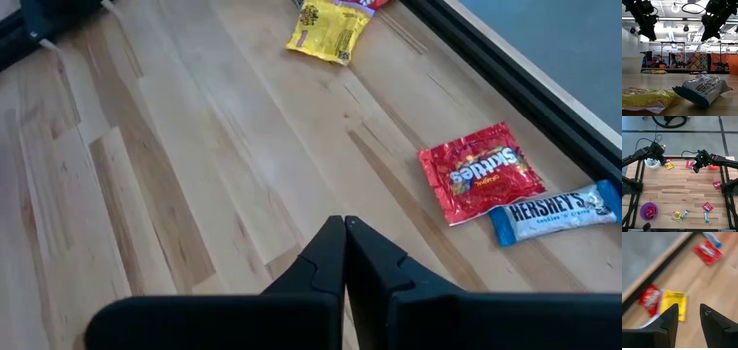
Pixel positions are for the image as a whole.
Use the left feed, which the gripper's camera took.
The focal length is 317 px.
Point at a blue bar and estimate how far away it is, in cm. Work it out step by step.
Pixel: (554, 213)
Edges: (553, 195), (560, 230)
Size in pixels = √((560 − 553)² + (230 − 195)²) = 36 px
Real size ≈ 2.8 cm
Depth = focal length × real size ÷ size in pixels = 317 × 2.8 ÷ 36 = 24.7 cm
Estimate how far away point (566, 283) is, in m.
0.238
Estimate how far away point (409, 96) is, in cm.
31.7
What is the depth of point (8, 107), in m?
0.442
